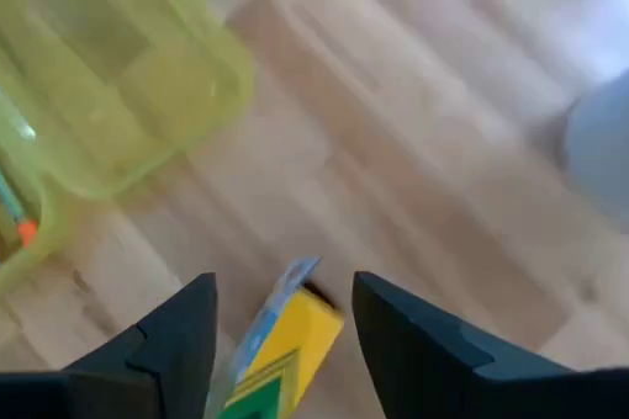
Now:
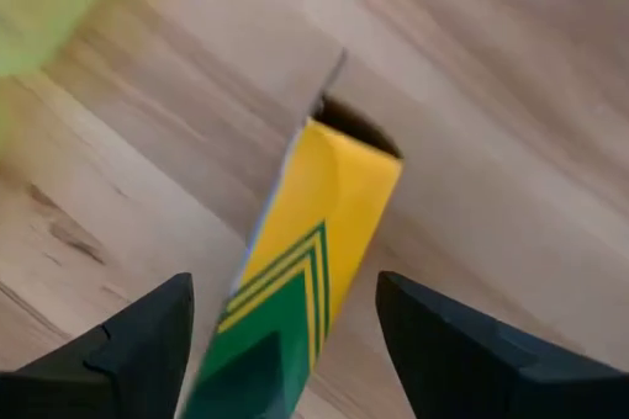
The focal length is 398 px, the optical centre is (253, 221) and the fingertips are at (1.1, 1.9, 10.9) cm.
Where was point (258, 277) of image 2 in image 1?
[253, 375]
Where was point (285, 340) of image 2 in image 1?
[263, 418]
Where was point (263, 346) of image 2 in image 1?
out of view
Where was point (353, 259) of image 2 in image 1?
[311, 373]
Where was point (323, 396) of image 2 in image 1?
out of view
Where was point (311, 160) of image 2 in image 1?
[295, 311]
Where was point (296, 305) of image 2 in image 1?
[273, 396]
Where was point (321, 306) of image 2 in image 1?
[288, 398]
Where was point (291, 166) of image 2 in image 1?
[283, 313]
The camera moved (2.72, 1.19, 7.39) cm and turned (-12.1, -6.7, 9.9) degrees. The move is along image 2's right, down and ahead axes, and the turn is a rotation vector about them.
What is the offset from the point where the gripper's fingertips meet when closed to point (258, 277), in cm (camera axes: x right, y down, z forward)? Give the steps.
Match in image 1: (253, 375)
Lens distortion: small
Corrected for the turn = (253, 375) rotated by (12.1, 6.7, -9.9) degrees = (317, 280)
Shift in x = 317 - 258 = 59 px
Pixels from centre = 317 - 253 = 64 px
Depth = (focal length · move right - pixels from centre · move ahead) / shift = (398 · 2.72 - 64 · 7.39) / 59 = (1082.56 - 472.96) / 59 = 609.6 / 59 = 10.3 cm
Right of the camera = (x - centre x) · depth / focal length = (258 - 253) · 10.3 / 398 = 0.1 cm
Down from the camera = (y - centre y) · depth / focal length = (277 - 221) · 10.3 / 398 = 1.4 cm
Offset = (right, down, depth) - fingertips = (0.1, 1.4, 10.3) - (1.1, 1.9, 10.9) = (-1.0, -0.5, -0.6) cm
Is that point where the fingertips would close? yes
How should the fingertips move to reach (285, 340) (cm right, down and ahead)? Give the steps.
Match in image 1: (263, 418)
Lens distortion: small
Corrected for the turn = (263, 418) rotated by (12.1, 6.7, -9.9) degrees = (332, 316)
Shift in x = 332 - 285 = 47 px
Pixels from centre = 332 - 253 = 79 px
Depth = (focal length · move right - pixels from centre · move ahead) / shift = (398 · 2.72 - 79 · 7.39) / 47 = (1082.56 - 583.81) / 47 = 498.75 / 47 = 10.6 cm
Right of the camera = (x - centre x) · depth / focal length = (285 - 253) · 10.6 / 398 = 0.9 cm
Down from the camera = (y - centre y) · depth / focal length = (340 - 221) · 10.6 / 398 = 3.2 cm
Offset = (right, down, depth) - fingertips = (0.9, 3.2, 10.6) - (1.1, 1.9, 10.9) = (-0.2, 1.3, -0.3) cm
Is that point where the fingertips would close? maybe
